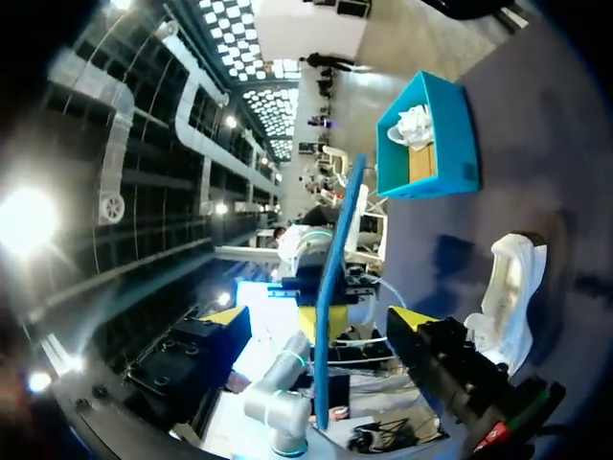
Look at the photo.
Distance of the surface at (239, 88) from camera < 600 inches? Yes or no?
yes
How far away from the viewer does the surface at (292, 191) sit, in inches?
Close to 295.6 inches.
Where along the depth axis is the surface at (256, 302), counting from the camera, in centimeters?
Somewhere near 188.9 centimeters.
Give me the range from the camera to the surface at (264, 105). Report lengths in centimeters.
Estimated at 662.1 centimeters.
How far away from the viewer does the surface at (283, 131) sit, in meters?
Estimated at 7.350 meters.
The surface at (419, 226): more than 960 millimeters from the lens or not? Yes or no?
no
